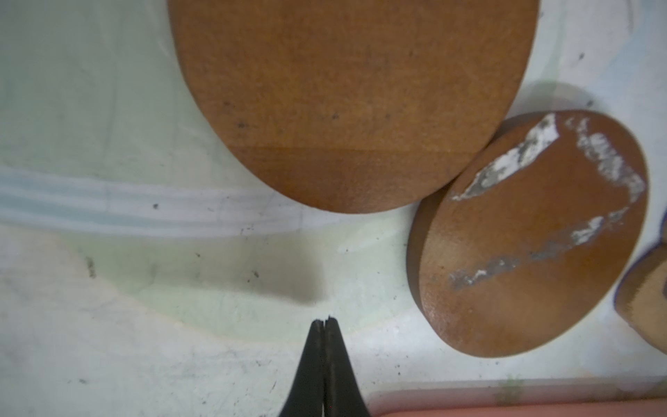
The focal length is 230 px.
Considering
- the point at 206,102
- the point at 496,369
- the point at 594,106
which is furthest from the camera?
the point at 496,369

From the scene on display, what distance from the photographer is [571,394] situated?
155mm

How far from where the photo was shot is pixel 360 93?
0.074m

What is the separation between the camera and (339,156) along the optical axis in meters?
0.079

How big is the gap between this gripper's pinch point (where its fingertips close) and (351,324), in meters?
0.023

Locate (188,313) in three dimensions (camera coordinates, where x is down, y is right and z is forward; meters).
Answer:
(0.044, -0.057, 0.098)

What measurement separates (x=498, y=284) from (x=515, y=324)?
1.05 inches

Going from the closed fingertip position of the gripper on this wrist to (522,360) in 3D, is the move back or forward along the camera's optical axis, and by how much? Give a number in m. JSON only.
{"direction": "forward", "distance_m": 0.044}

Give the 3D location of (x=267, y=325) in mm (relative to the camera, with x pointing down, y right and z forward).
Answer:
(52, -26, 105)

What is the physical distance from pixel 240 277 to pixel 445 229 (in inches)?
3.33

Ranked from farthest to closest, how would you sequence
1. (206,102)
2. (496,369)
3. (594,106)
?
(496,369) > (594,106) > (206,102)

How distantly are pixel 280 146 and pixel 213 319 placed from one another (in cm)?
7.7

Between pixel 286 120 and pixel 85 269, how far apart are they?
0.300 ft

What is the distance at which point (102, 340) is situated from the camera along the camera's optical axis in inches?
3.77

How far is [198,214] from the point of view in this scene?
0.087m

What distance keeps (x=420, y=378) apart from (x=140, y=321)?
14.0cm

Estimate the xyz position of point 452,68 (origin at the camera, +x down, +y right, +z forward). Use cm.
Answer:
(-4.0, 4.2, 7.6)

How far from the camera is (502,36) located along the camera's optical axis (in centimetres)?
7.6

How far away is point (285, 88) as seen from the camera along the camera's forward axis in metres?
0.071

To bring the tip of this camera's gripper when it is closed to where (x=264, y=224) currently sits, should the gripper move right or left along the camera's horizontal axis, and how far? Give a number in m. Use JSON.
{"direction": "left", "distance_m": 0.023}

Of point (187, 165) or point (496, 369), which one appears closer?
point (187, 165)

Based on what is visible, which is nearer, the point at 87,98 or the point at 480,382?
the point at 87,98

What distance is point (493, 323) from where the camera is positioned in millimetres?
111

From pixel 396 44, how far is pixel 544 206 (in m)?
0.086

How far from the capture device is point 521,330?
115 mm

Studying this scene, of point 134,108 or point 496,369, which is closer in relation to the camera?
point 134,108

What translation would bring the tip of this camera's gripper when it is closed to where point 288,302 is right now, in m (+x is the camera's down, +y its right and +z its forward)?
(-0.009, -0.015, 0.009)
